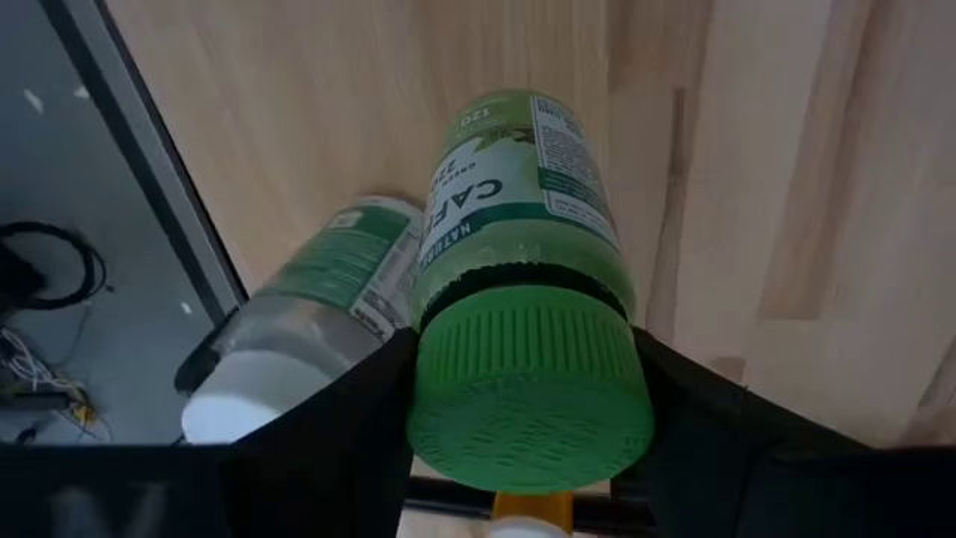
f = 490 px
If the image is rotated 180 degrees, which side of the white bottle seen at (326, 311) does the green medicine bottle seen at (532, 419) end up on: left or right? -> Left.
If sunlight bounced off a mirror at the green medicine bottle seen at (532, 419) and landed on the white bottle seen at (326, 311), which way in the frame would the reflected light travel, right or left? -> Left.
Ranking the objects by how close they appear to the image's bottom edge, closest first, does the green medicine bottle seen at (532, 419) rank above the white bottle seen at (326, 311)? -> Yes.
If the photo is cropped starting at the upper edge, would the white bottle seen at (326, 311) be removed before the green medicine bottle seen at (532, 419)? -> Yes.
Moving at the same steady speed straight from the camera, which could the gripper reach last, the white bottle seen at (326, 311) or the green medicine bottle seen at (532, 419)? -> The white bottle.
